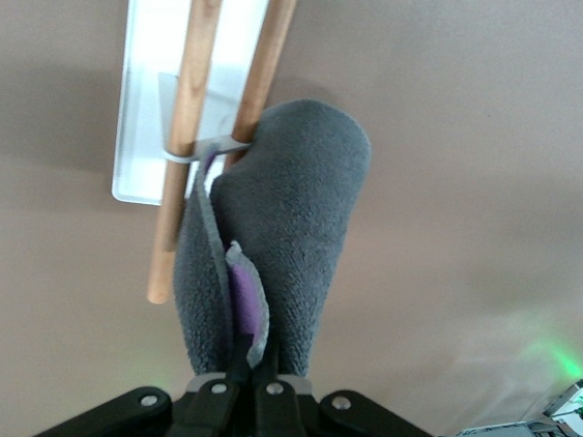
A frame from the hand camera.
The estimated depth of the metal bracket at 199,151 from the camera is 22.4 centimeters.
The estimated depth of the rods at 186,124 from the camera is 20.9 centimeters.
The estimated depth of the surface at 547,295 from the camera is 67.9 centimeters.
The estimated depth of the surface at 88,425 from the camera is 9.9 centimeters.
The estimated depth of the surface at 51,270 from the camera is 40.0 centimeters.
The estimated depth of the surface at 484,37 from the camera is 36.6 centimeters.
